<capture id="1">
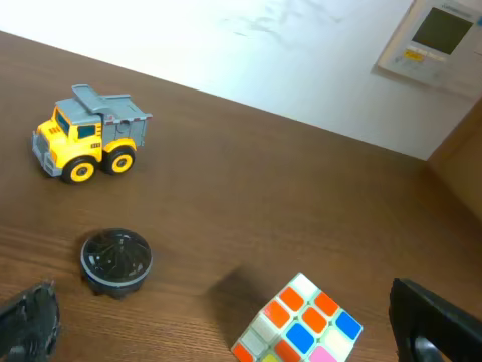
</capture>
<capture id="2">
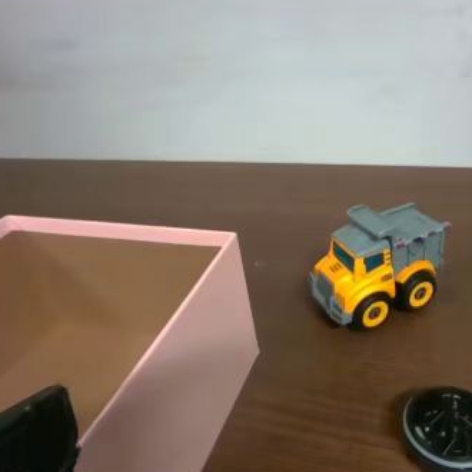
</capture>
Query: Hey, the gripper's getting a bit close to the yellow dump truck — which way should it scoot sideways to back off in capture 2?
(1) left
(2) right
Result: 1
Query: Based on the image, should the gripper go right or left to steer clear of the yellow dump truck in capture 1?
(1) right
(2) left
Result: 1
